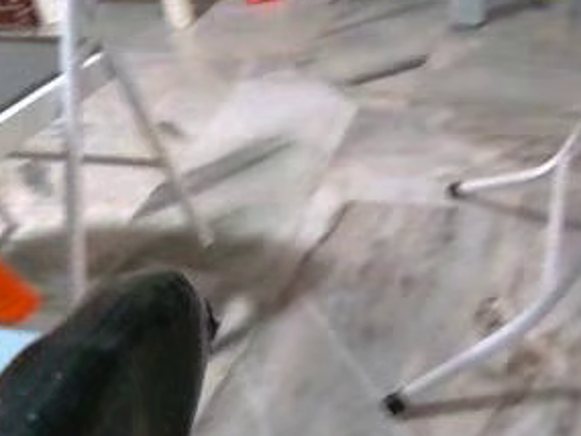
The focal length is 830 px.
1. Estimate how far from the lens point (355, 164) is. In inches, please.
61.5 inches
2. Which of these two is further from the camera: point (294, 347), point (476, 420)?
Point (294, 347)
3. Estimate how far from the lens point (427, 206) is. In inches, please.
55.5 inches
4. Range to point (257, 365), in inches?
46.2 inches
5. depth from camera for point (337, 322)
In inches, please.
47.8 inches
